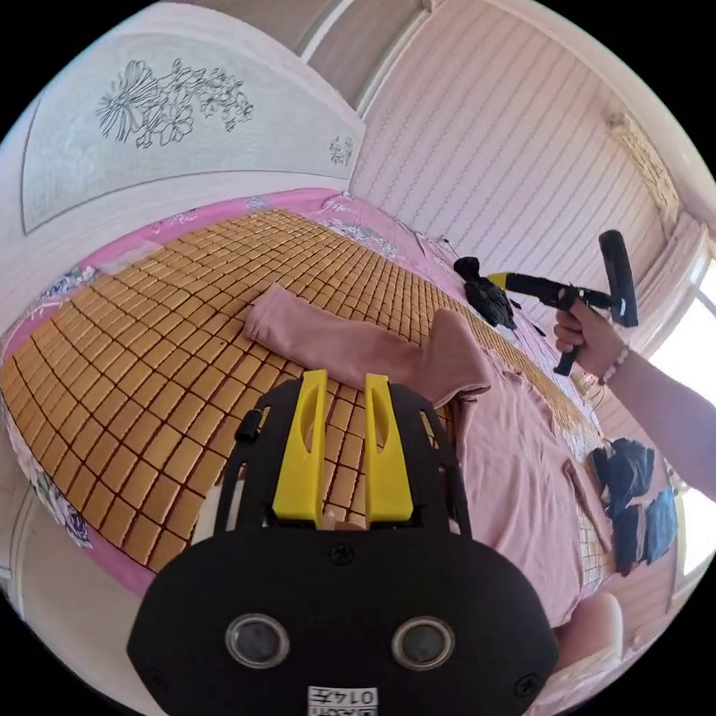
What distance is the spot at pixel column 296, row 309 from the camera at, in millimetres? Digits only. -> 332
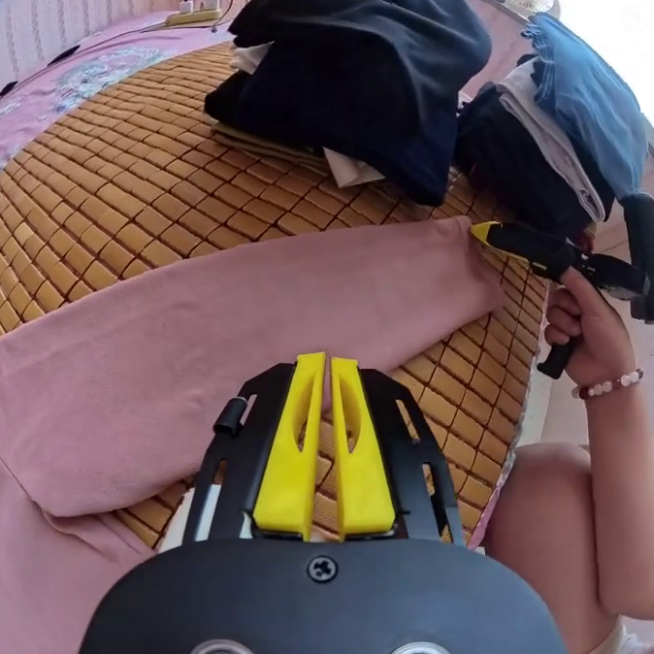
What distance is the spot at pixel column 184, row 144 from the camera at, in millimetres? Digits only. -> 253
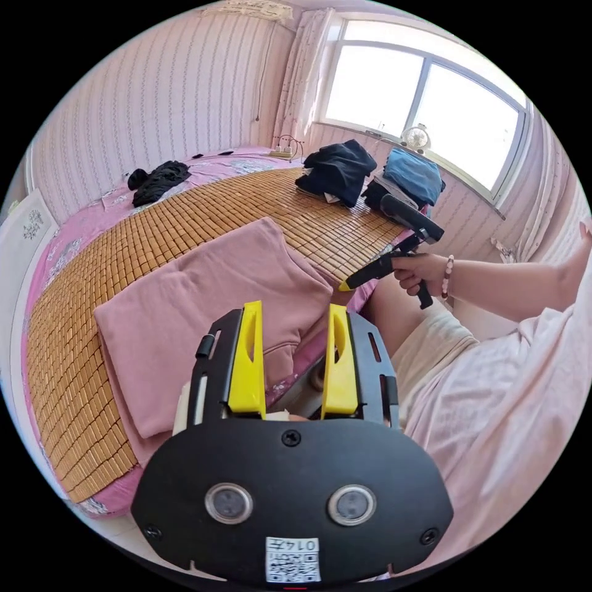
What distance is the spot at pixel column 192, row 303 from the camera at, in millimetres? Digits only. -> 268
